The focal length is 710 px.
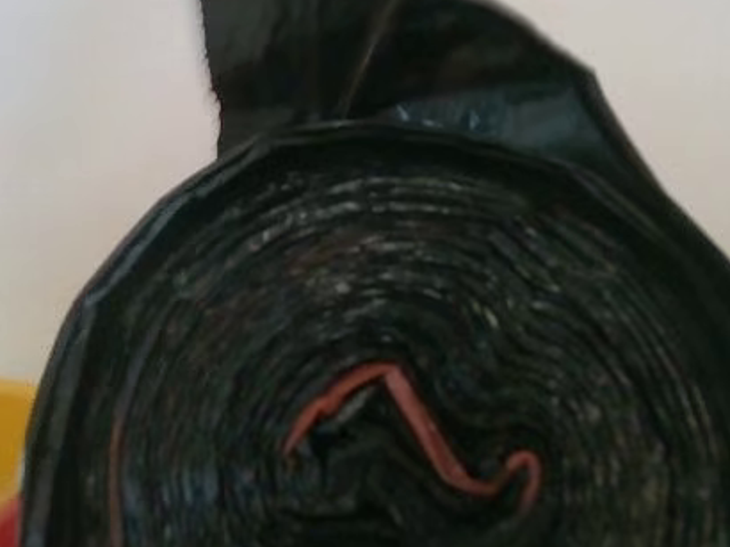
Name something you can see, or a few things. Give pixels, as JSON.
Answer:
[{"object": "garbage bag", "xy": [428, 424]}]

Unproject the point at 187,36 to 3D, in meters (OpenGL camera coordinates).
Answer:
(-0.108, 0.144, -0.418)

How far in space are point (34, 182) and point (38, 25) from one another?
11.3cm

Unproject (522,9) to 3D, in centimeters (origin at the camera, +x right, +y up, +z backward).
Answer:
(7.9, 13.3, -35.0)

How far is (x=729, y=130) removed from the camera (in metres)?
0.339

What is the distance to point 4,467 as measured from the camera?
19.16 inches

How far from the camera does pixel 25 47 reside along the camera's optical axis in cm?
46.2

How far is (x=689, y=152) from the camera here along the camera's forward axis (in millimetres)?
349

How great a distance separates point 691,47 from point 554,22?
0.212ft

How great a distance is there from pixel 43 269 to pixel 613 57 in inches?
16.75

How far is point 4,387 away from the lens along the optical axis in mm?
477

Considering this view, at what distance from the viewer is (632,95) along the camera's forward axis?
0.347m

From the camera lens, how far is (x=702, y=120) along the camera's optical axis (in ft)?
1.121

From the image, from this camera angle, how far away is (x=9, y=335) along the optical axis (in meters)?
0.570
